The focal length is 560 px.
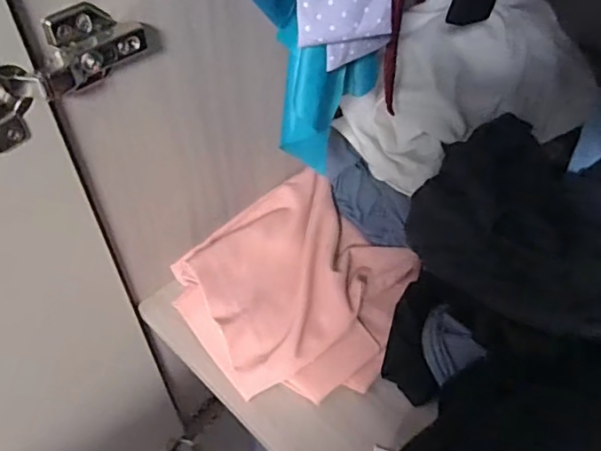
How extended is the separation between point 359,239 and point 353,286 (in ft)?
0.224

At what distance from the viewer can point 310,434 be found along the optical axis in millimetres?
462

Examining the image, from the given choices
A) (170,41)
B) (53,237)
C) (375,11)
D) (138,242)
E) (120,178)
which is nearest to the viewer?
(375,11)

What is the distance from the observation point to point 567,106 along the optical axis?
0.561 meters

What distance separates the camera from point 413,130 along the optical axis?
0.533 m

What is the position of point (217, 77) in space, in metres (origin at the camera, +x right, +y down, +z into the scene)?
(-0.066, -0.117, 0.448)

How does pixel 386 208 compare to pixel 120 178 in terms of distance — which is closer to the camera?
pixel 120 178

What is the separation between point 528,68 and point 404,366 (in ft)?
1.049

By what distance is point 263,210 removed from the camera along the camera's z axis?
22.56 inches

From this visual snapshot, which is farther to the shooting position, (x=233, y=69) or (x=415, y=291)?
(x=415, y=291)

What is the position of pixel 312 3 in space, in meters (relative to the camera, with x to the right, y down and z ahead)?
(0.007, -0.126, 0.321)

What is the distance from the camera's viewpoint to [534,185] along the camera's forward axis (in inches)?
19.53

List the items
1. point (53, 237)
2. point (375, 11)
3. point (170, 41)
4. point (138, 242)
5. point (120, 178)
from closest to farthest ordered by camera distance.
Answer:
point (375, 11)
point (170, 41)
point (120, 178)
point (138, 242)
point (53, 237)

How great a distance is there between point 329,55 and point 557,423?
11.59 inches

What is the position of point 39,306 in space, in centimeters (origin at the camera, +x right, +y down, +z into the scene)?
(-25.6, 8.0, 55.2)

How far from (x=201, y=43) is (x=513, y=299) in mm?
321

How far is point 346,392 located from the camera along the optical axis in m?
0.469

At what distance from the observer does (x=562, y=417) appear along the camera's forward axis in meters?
0.394

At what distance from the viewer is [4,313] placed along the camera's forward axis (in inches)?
20.76

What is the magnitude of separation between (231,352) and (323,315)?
0.282ft

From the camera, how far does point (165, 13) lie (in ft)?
1.248

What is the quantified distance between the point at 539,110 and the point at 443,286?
207 millimetres

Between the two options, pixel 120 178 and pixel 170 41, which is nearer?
pixel 170 41
